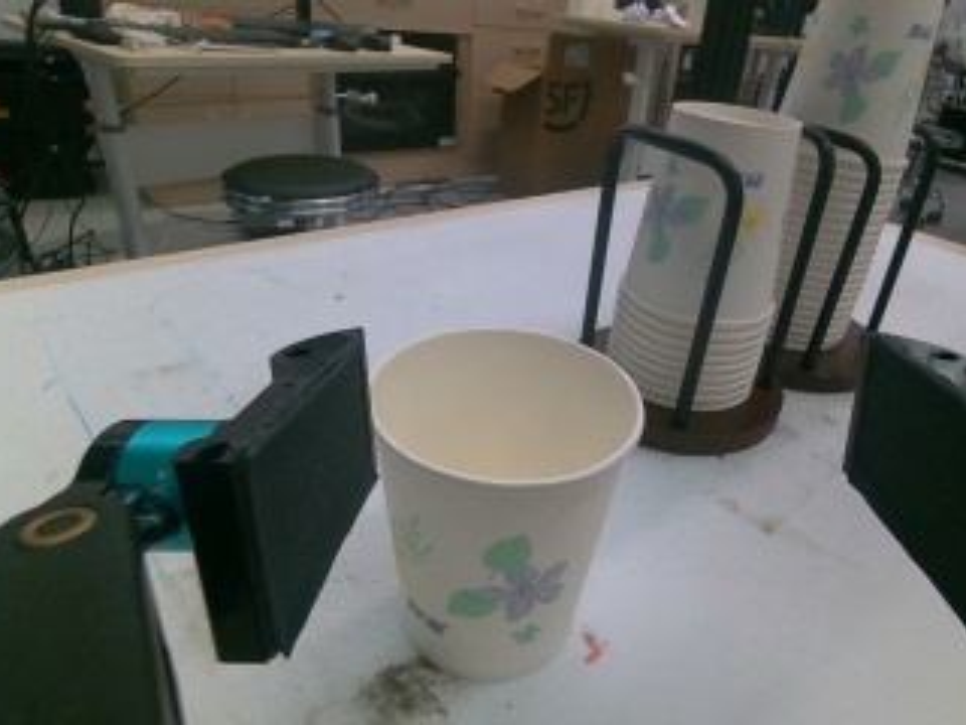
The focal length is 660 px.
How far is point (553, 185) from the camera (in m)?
2.793
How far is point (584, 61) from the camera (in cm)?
257.2
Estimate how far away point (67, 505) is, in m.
0.064
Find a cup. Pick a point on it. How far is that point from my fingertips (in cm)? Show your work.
Where the fingertips would meet: pixel (608, 405), depth ≈ 11.4 cm
Cup: pixel (505, 406), depth ≈ 20.1 cm
Ahead = object depth - fingertip depth = 20.1 - 11.4 = 8.7 cm
Right of the fingertips ≈ -2.4 cm
Down from the fingertips ≈ 0.6 cm
Total distance = sqrt(ahead^2 + right^2 + down^2) = sqrt(8.7^2 + (-2.4)^2 + 0.6^2) = 9.0 cm
